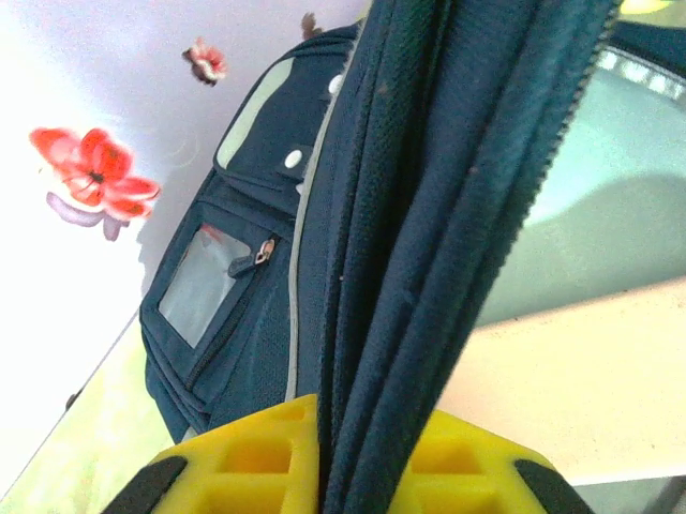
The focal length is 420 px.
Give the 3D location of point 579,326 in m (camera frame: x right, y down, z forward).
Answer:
(0.101, 0.030, 0.178)

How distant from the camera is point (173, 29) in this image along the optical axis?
1.273 ft

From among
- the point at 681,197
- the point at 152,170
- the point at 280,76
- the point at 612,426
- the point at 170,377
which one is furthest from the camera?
the point at 152,170

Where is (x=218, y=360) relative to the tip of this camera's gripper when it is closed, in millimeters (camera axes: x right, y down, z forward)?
(-81, 36, 173)

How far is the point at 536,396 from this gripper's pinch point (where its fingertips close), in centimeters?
11.7

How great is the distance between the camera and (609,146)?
0.687ft

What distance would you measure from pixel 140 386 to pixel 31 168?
0.210 metres

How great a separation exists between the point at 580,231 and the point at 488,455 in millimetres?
185

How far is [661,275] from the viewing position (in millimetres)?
189

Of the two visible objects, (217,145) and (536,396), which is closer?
(536,396)

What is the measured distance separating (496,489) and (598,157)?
206 mm

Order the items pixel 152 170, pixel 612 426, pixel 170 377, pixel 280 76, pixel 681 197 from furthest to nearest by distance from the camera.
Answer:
1. pixel 152 170
2. pixel 280 76
3. pixel 170 377
4. pixel 681 197
5. pixel 612 426

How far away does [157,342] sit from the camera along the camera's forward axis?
0.333 m

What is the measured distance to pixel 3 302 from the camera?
36.0 cm

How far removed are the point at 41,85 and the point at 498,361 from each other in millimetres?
389

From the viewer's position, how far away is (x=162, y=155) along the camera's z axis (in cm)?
41.8

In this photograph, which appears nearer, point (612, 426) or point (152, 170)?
point (612, 426)

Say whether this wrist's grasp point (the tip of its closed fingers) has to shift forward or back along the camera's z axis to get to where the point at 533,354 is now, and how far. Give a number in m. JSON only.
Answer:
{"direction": "forward", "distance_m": 0.087}

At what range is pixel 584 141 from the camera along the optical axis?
0.213m

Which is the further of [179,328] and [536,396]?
[179,328]

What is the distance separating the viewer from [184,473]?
6.0 centimetres

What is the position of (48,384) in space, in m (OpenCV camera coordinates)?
(-0.287, 0.125, 0.407)

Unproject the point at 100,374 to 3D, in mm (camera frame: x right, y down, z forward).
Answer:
(-246, 119, 423)

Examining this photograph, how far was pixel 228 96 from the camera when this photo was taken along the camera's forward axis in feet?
1.468

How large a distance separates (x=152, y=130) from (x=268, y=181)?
0.187 m

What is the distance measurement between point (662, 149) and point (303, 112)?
0.212 meters

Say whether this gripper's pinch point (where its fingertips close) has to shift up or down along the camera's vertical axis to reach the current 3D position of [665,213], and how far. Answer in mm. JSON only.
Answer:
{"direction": "up", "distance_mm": 50}
